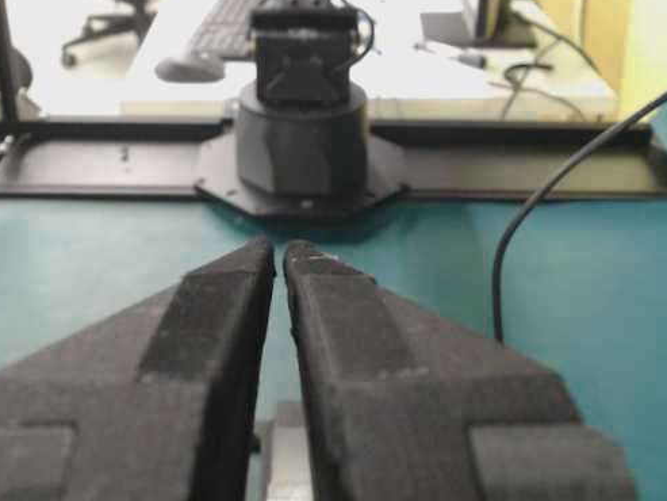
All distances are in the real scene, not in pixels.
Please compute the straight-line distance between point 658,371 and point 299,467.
Straight line: 28.9 centimetres.
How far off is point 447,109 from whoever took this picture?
Roughly 116.0 centimetres from the viewpoint.
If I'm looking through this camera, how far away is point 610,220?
Maybe 83.3 centimetres.
